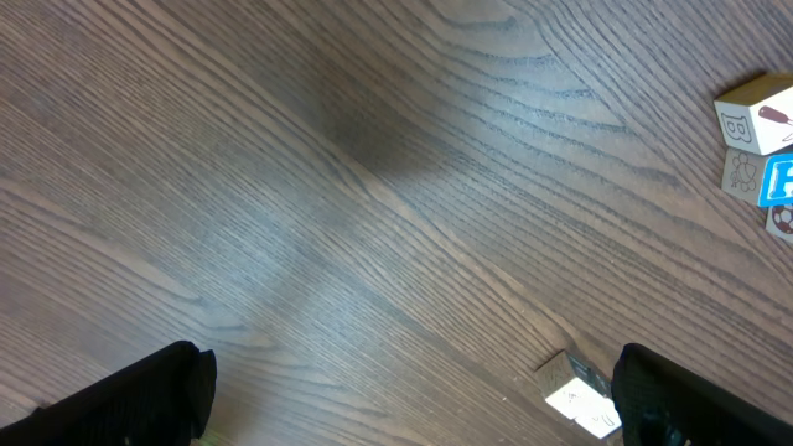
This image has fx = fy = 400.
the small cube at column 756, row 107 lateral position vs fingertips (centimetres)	right: 19
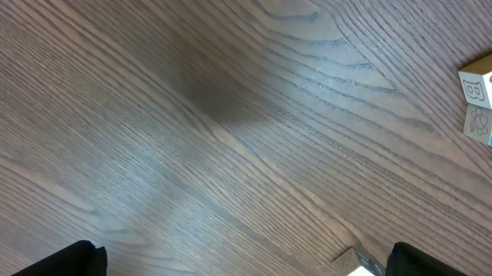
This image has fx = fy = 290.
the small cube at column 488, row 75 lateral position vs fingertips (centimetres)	right: 19
